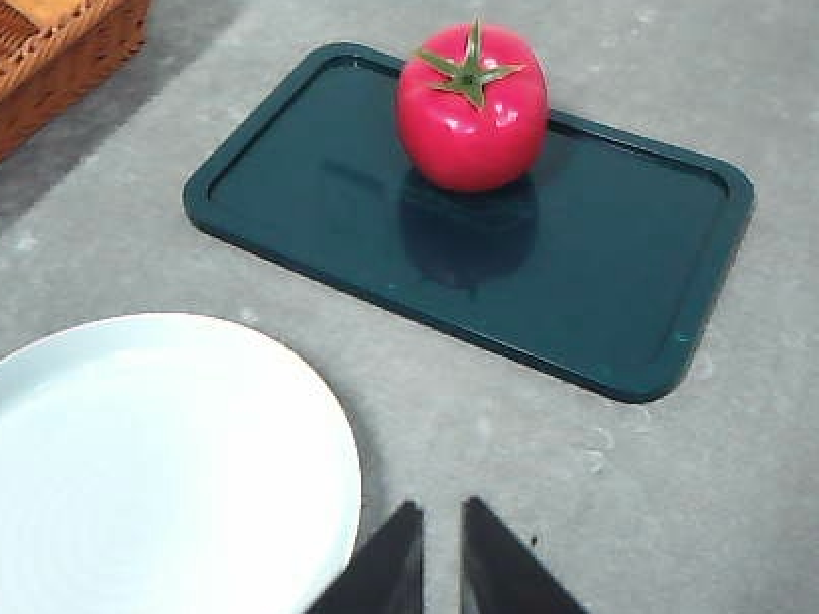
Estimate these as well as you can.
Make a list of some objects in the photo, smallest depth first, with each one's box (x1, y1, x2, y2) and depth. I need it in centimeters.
- red tomato: [395, 20, 549, 192], 43.1 cm
- dark green tray: [184, 44, 752, 402], 44.7 cm

